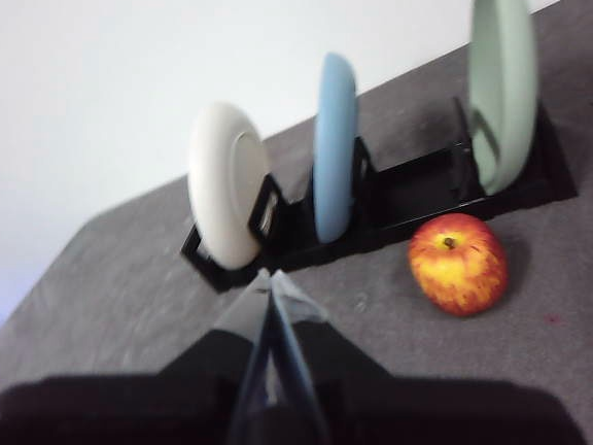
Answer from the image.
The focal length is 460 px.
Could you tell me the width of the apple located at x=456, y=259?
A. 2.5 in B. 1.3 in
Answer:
A
